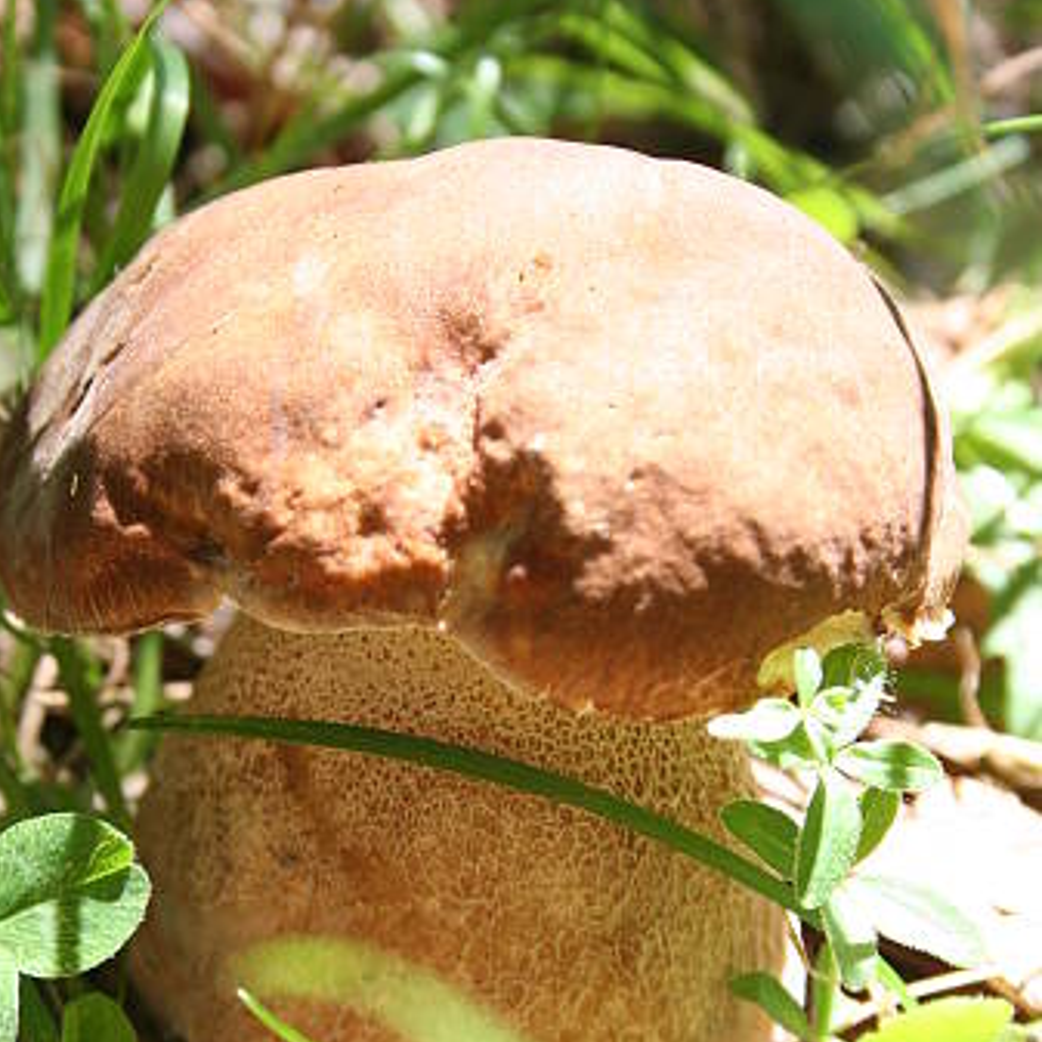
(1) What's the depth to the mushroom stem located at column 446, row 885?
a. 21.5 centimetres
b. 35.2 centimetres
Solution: b
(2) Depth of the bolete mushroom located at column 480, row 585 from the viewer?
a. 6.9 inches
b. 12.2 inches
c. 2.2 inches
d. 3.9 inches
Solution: b
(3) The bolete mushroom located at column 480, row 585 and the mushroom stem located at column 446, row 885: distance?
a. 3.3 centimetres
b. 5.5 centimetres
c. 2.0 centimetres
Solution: b
